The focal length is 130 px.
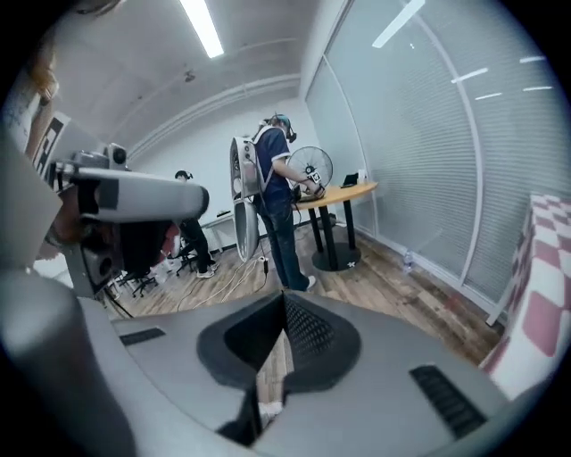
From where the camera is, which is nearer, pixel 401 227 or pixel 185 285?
pixel 401 227

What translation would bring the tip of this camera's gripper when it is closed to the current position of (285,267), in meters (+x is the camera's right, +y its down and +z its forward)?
(-0.010, 0.282, 0.947)

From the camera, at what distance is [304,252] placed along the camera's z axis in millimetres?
1801

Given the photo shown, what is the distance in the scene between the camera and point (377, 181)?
3.905ft

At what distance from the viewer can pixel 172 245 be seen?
108 millimetres

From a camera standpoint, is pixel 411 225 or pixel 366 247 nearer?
pixel 411 225

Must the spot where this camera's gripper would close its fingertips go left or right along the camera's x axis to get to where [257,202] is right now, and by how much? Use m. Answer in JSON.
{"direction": "left", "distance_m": 0.217}

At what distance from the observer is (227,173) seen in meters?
2.390

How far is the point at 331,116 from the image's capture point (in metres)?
1.466

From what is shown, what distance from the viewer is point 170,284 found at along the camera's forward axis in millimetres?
1892

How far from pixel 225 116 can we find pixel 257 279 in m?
2.973

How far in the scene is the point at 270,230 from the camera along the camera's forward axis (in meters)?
1.085

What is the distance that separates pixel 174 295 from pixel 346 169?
3.093 m

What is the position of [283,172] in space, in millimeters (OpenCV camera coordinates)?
(-25, -343, 835)

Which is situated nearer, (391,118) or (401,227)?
(391,118)

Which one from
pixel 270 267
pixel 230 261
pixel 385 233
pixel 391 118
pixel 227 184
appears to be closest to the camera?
pixel 391 118

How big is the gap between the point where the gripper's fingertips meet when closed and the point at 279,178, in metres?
0.861

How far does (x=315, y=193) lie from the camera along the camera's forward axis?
3.080 ft

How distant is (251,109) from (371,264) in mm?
3161

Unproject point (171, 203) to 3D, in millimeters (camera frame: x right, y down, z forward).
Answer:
(-75, -15, 71)

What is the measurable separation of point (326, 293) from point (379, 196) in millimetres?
1109

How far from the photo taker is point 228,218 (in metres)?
2.196

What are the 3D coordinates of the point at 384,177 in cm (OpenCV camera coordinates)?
(92.7, -46.0, 107.1)

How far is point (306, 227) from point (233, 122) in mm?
2546

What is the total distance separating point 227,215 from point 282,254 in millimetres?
1570

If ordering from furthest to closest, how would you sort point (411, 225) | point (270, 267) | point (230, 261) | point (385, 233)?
1. point (230, 261)
2. point (270, 267)
3. point (385, 233)
4. point (411, 225)

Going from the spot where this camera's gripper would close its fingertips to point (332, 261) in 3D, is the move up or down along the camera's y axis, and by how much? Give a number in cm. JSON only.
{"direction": "down", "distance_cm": 29.7}
